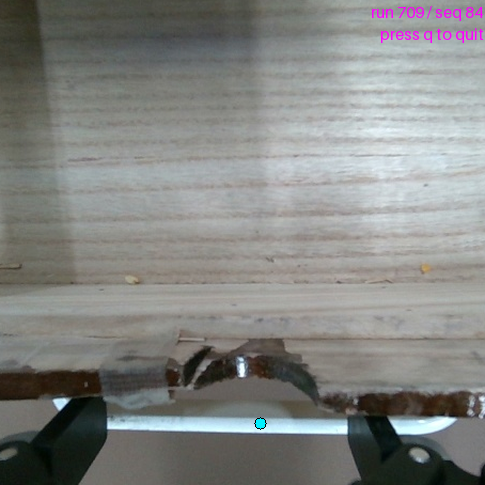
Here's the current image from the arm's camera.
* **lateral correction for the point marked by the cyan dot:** right
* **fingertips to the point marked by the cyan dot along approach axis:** 3.3 centimetres
